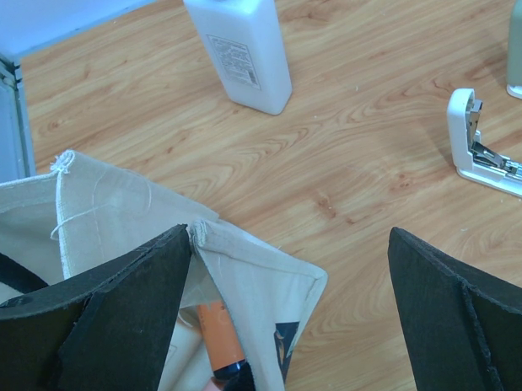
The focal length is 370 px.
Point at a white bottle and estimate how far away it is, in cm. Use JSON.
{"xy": [231, 11], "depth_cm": 31.3}
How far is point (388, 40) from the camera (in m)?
0.476
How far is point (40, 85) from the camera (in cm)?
52.8
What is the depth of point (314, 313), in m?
0.368
